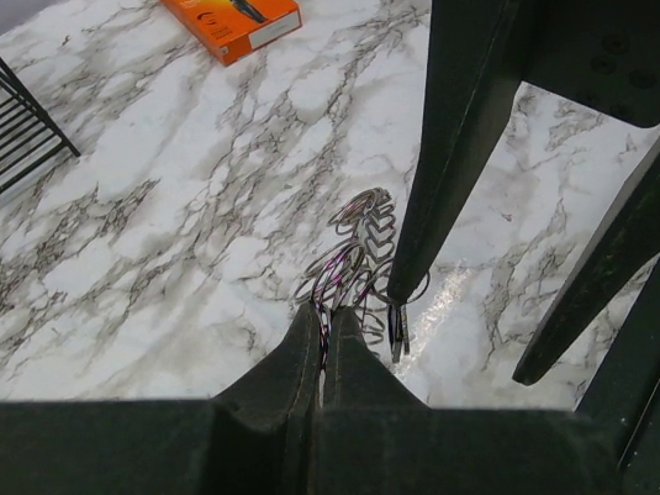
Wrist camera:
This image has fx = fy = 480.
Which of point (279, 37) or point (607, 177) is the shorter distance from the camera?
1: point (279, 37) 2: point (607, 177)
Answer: 2
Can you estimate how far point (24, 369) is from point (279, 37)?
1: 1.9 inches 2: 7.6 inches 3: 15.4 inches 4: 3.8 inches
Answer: 3
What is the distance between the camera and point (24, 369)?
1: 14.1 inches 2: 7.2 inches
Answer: 1
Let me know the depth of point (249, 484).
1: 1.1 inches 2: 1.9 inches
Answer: 2
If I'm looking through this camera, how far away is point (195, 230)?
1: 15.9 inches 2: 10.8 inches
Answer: 1
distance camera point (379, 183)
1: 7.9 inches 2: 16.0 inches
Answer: 2
